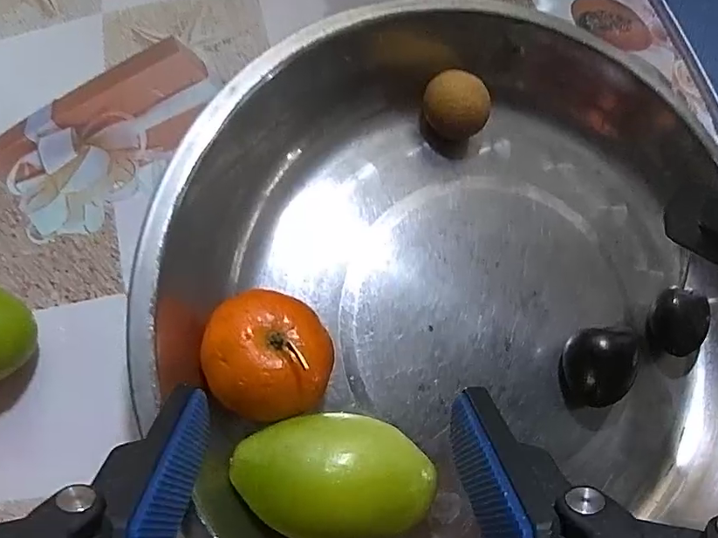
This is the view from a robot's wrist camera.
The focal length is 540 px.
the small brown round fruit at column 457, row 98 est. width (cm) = 2.4
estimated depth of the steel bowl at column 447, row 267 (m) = 0.178
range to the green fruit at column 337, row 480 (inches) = 4.8
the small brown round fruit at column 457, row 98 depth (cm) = 17.6
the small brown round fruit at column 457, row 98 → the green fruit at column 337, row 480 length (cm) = 12.9
